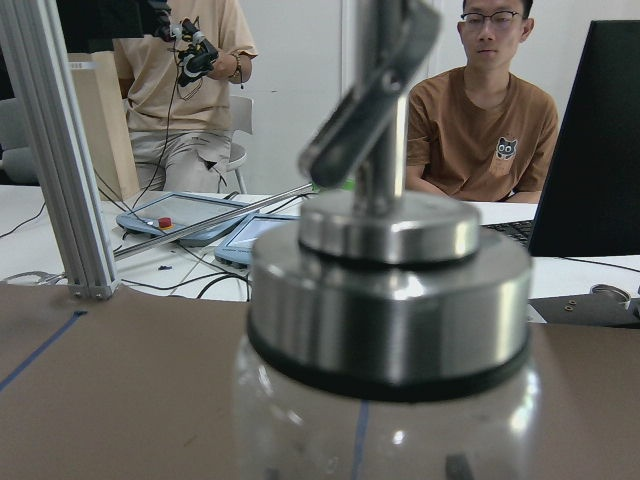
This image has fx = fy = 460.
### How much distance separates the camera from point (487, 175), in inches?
The camera is 54.2 inches from point (487, 175).

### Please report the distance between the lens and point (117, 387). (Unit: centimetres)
Close to 50.4 centimetres.

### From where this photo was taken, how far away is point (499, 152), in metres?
1.358 metres.

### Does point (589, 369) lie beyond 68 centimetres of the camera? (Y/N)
N

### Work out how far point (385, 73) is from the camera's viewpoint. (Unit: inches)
The camera is 7.4 inches from point (385, 73).

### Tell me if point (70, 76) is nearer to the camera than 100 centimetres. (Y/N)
Y

